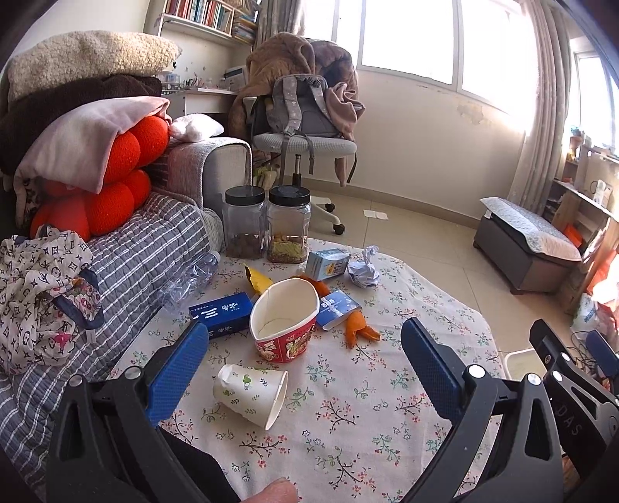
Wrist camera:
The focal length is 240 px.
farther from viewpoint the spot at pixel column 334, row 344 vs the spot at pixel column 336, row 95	The spot at pixel column 336, row 95
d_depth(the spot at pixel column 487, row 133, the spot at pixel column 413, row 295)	75.7cm
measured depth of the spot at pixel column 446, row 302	49.0cm
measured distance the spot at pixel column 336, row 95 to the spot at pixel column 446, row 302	108.2cm
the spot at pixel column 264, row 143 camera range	94.8cm
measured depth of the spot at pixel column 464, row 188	156.3cm
